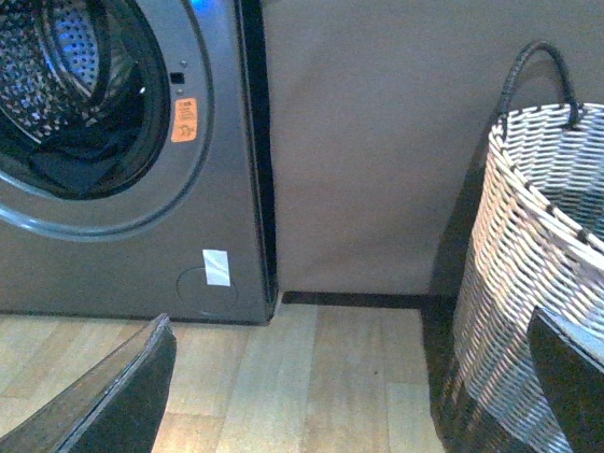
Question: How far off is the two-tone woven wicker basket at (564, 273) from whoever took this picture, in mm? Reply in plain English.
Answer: The two-tone woven wicker basket at (564, 273) appears at a camera distance of 356 millimeters.

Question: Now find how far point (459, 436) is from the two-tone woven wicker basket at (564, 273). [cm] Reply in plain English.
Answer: A straight line from the two-tone woven wicker basket at (564, 273) to point (459, 436) would be 33.3 centimeters long.

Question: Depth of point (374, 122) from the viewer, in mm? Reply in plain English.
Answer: The estimated depth of point (374, 122) from the camera is 562 millimeters.

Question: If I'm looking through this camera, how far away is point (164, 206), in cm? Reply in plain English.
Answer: Point (164, 206) appears at a camera distance of 67.0 centimeters.

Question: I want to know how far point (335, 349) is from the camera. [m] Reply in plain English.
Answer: From the lens, point (335, 349) is about 0.751 meters away.

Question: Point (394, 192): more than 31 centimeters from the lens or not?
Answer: Yes

